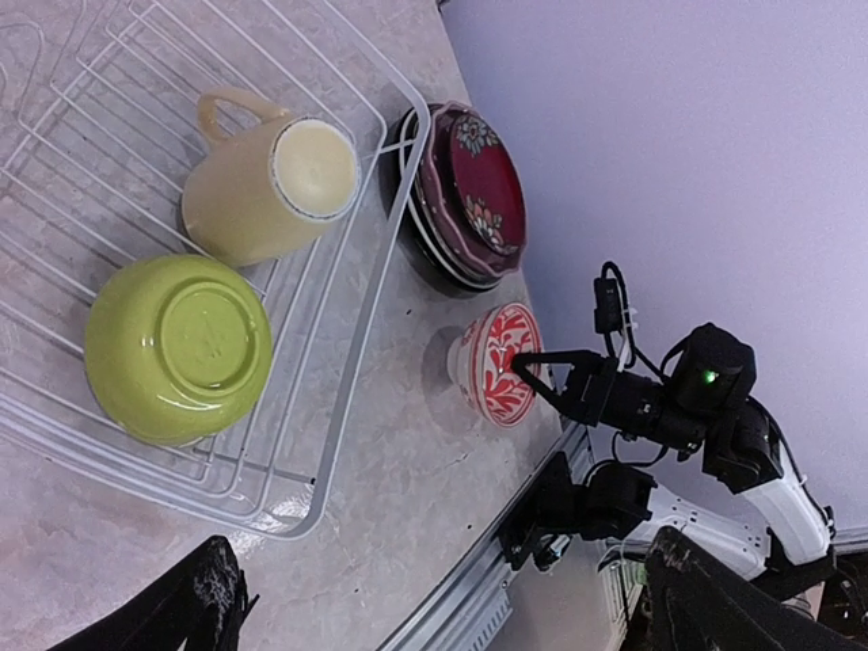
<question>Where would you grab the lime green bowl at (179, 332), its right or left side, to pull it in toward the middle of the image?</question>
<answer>right</answer>
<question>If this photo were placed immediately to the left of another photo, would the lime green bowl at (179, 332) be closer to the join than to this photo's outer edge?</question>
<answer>no</answer>
